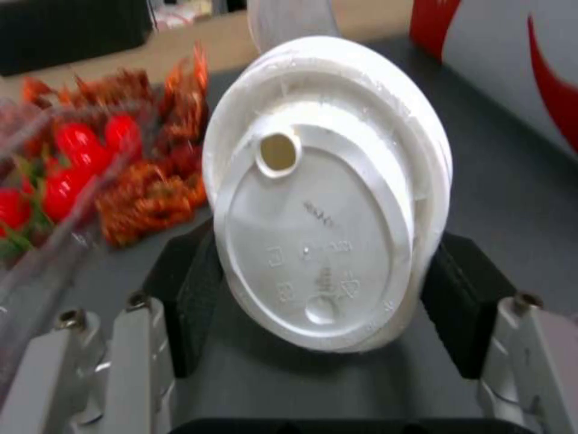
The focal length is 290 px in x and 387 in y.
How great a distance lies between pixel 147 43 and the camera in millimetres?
510

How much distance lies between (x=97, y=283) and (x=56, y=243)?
37 millimetres

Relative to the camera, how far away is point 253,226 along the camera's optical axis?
0.098 m

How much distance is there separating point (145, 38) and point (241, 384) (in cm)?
53.6

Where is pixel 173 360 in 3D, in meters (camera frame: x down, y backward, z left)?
(0.031, -0.085, 0.034)

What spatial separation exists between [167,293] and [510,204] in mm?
189

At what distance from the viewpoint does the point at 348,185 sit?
0.086 m

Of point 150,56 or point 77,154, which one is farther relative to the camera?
point 150,56

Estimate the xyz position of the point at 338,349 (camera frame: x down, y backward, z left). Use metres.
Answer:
(0.036, -0.108, -0.018)

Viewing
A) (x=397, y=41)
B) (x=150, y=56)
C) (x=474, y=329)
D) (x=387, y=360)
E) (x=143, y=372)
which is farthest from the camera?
(x=150, y=56)

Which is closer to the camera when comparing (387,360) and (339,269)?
(339,269)

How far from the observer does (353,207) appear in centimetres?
8.8

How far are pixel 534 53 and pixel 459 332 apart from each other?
183 millimetres

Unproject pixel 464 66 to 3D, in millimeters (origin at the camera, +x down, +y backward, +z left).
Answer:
(-103, -263, -158)

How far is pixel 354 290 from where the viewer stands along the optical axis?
9.7 centimetres

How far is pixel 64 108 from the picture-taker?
26.1cm

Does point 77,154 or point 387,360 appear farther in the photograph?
point 77,154

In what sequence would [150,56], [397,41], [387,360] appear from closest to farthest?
1. [387,360]
2. [397,41]
3. [150,56]

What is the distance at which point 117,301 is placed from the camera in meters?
0.165

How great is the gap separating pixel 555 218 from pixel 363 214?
146mm

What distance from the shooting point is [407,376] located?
4.81 inches

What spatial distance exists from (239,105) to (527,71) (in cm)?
21.3

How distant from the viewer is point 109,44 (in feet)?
1.578
